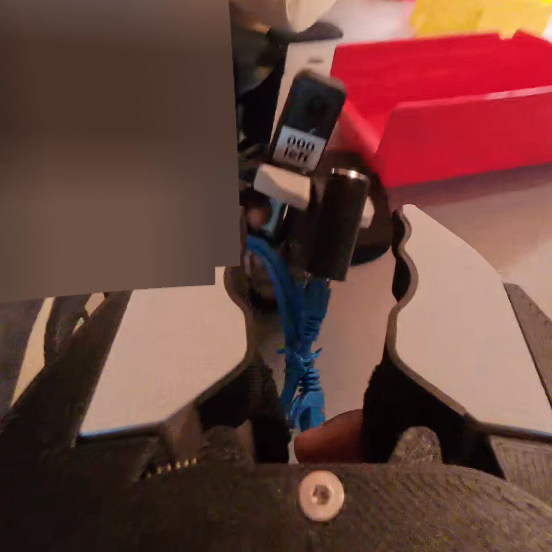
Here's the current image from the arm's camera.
(1) Verify: the spot at pixel (512, 153) has smaller depth from the camera than the spot at pixel (537, 326). Answer yes or no.
Solution: no
(2) From where this photo was taken, how far away is the spot at pixel (257, 143) (cm)?
Solution: approximately 115.4 centimetres
(3) What is the true 3D distance from the spot at pixel (257, 143) to the spot at pixel (312, 83) (cm)?
Solution: approximately 91.6 centimetres
(4) Compute the depth of the spot at pixel (4, 348) in camera coordinates. Measure in cm.
Solution: approximately 20.6 centimetres
